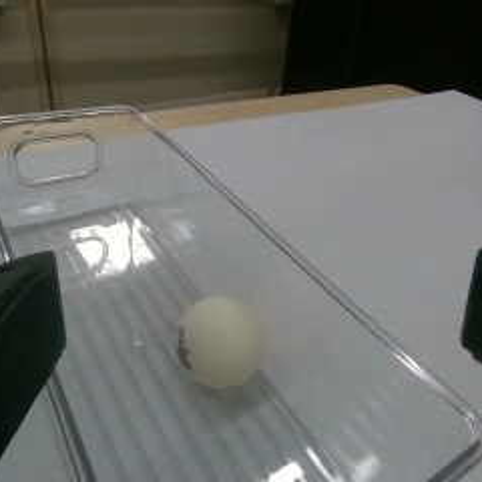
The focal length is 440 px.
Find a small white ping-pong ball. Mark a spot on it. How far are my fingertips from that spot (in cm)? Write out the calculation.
Where the fingertips would meet: pixel (256, 270), depth ~ 11.4 cm
Small white ping-pong ball: pixel (219, 330), depth ~ 18.3 cm
Ahead = object depth - fingertip depth = 18.3 - 11.4 = 6.9 cm
Right of the fingertips ~ -0.9 cm
Down from the fingertips ~ 3.0 cm
Total distance = sqrt(ahead**2 + right**2 + down**2) = sqrt(6.9**2 + (-0.9)**2 + 3.0**2) = 7.6 cm
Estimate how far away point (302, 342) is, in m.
0.189
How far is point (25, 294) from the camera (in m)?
0.072
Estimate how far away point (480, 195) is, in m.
0.391
